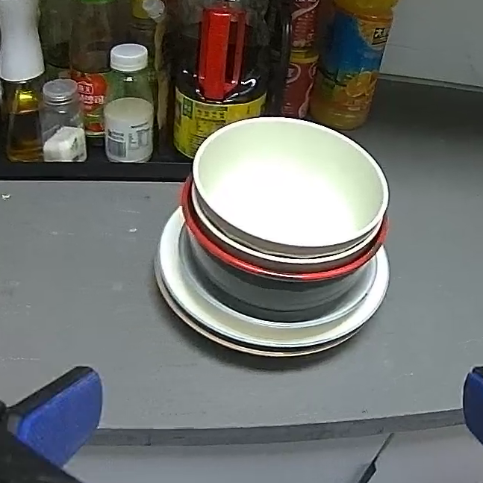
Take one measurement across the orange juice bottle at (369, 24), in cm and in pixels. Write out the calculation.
Physical size ≈ 7.1 cm
Edges: (333, 17), (389, 29)
Apparent size = √((389 - 333)² + (29 - 17)²) = 57 px
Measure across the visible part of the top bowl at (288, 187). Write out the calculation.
Physical size ≈ 15.2 cm
Edges: (195, 187), (387, 187)
Apparent size = 387 - 195 = 192 px
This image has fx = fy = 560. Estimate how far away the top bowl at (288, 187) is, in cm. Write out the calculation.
Distance = focal length · physical size / apparent size = 560 · 15.2 / 192 = 44.3 cm
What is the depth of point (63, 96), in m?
0.531
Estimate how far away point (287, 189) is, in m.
0.486
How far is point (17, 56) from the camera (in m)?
0.500
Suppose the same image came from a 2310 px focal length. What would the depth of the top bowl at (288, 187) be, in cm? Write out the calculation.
Distance = focal length · physical size / apparent size = 2310 · 15.2 / 192 = 182.9 cm
